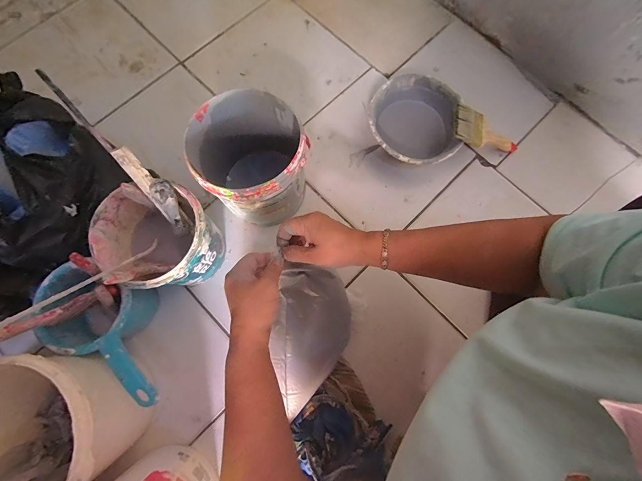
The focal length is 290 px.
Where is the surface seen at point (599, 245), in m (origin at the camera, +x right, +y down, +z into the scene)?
(0.232, 0.004, 0.242)

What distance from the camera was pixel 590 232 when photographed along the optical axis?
259mm

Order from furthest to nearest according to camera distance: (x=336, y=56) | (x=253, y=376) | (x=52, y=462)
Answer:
(x=336, y=56)
(x=52, y=462)
(x=253, y=376)

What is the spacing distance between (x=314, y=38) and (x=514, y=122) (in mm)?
519

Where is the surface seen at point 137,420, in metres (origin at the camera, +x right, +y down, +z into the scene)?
(-0.303, 0.298, 0.478)

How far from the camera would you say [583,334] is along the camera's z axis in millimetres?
199

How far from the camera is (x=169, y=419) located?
0.508 meters

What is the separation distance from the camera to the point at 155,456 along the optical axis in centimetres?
46.2

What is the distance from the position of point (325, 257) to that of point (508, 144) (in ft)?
1.670

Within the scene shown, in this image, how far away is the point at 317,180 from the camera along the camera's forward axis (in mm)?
617

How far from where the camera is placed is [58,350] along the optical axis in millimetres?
426

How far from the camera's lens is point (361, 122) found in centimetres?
64.9

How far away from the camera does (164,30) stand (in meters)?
0.686

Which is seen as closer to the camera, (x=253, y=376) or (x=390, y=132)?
(x=253, y=376)

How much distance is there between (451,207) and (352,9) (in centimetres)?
54.8

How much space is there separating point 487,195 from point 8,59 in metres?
1.104

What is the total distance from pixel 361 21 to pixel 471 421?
0.843m

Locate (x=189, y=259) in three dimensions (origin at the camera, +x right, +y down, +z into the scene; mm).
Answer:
(-194, 28, 426)

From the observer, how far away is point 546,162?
668 millimetres

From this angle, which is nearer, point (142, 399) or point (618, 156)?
point (142, 399)

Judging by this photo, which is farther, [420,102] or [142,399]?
[420,102]

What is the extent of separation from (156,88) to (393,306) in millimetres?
709

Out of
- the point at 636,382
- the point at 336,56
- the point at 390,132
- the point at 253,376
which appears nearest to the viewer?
the point at 636,382
